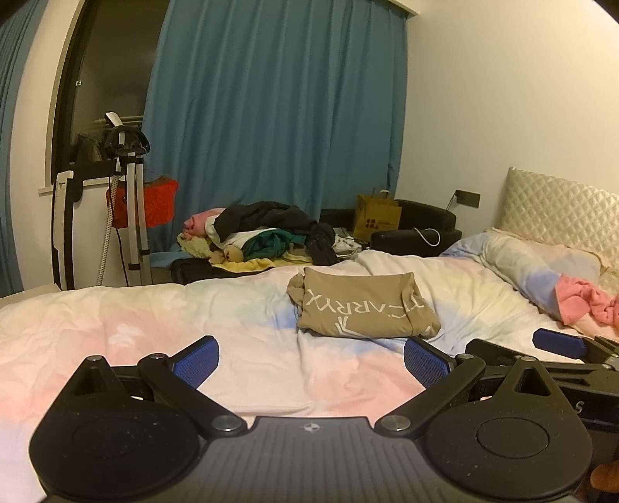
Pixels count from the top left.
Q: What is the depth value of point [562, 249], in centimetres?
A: about 102.1 cm
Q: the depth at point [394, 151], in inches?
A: about 75.4 in
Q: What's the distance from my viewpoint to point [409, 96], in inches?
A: about 70.0 in
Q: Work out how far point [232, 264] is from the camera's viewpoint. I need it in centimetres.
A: about 123.4 cm
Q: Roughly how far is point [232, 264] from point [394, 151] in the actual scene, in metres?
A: about 1.407 m
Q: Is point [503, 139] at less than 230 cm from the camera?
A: yes
